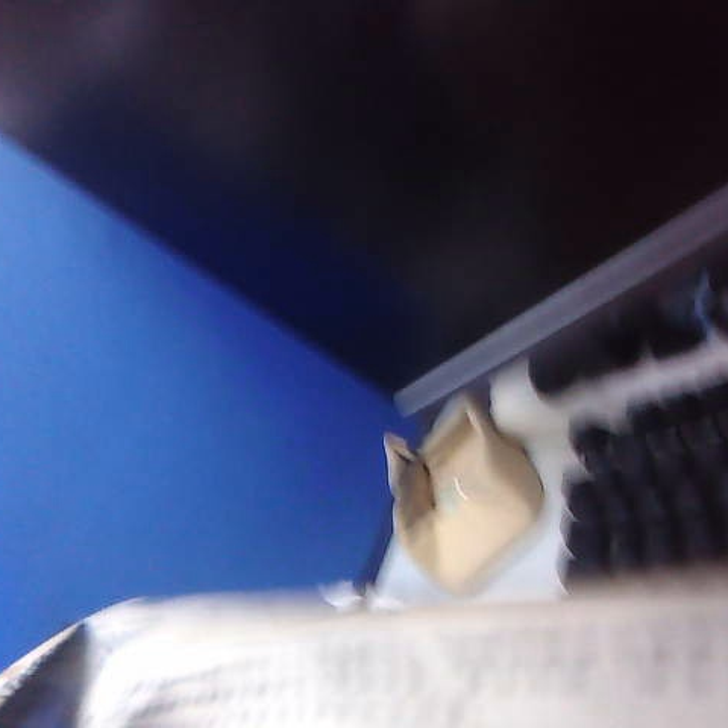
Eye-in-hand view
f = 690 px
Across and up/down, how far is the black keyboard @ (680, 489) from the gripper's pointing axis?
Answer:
167 mm right; 120 mm down
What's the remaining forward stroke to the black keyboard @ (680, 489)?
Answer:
166 mm
